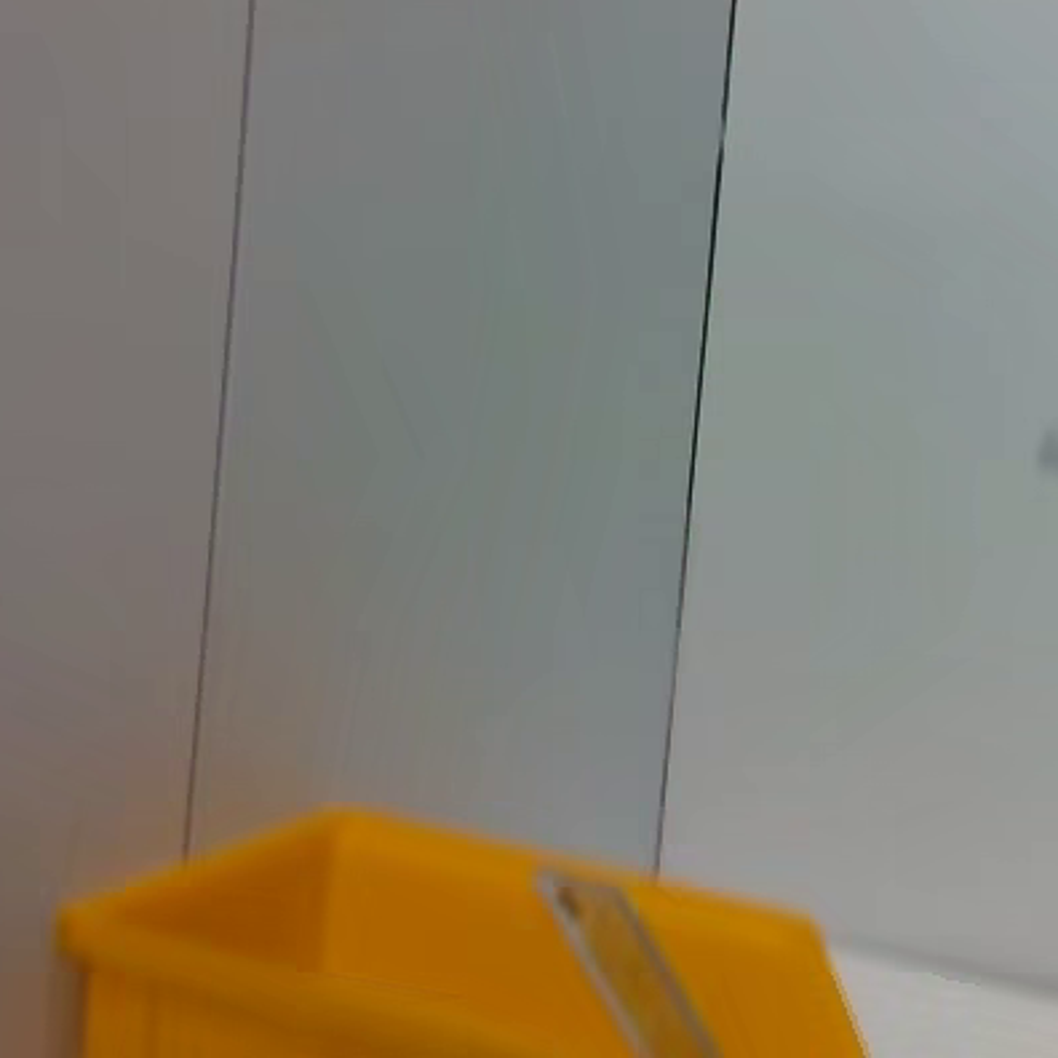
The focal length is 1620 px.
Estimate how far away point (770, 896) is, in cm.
86.6
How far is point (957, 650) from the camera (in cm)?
82.9
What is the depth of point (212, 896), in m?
0.519
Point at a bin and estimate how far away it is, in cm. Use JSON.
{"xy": [452, 952], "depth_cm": 56.0}
